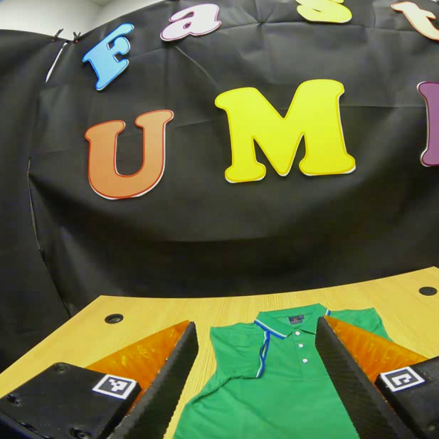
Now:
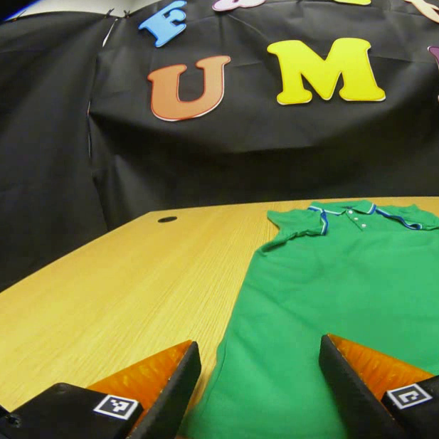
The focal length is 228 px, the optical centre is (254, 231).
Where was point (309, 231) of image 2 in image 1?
[243, 375]
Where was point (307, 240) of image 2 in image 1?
[240, 388]
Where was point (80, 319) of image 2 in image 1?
out of view
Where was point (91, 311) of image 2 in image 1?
out of view
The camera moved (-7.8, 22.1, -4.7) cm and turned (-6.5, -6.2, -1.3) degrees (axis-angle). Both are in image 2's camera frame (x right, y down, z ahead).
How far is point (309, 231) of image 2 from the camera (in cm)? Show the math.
Match in image 1: (243, 375)
Lens distortion: too large to triangulate
Depth by eye ≈ 36.8 cm
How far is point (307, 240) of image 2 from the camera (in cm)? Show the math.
Match in image 1: (240, 388)
Lens distortion: too large to triangulate
Depth by eye ≈ 34.5 cm
